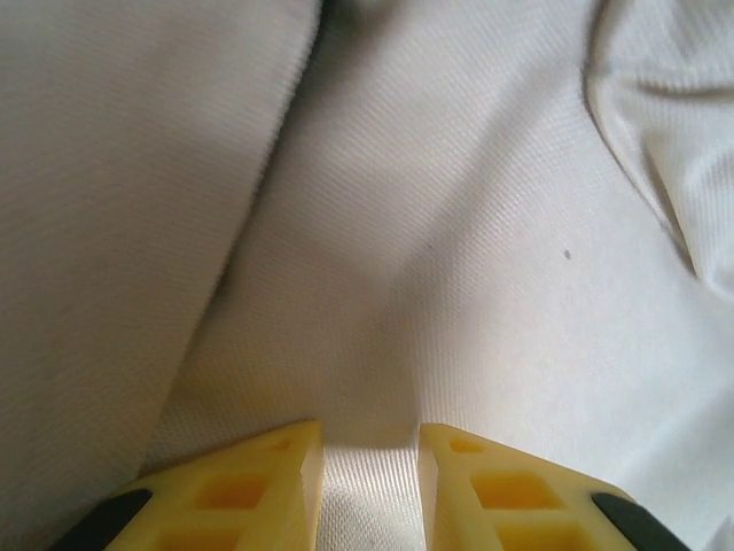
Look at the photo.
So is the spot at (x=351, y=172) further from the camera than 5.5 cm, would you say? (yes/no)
Yes

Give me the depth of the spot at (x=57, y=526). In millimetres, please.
I'd say 67 mm.

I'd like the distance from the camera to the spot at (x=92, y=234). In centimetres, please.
It's roughly 6.3 cm from the lens.

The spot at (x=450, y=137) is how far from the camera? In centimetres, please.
I'd estimate 8.5 cm.

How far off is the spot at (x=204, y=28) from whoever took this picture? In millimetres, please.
I'd estimate 62 mm.

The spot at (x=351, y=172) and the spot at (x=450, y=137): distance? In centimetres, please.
I'd say 2.1 cm.

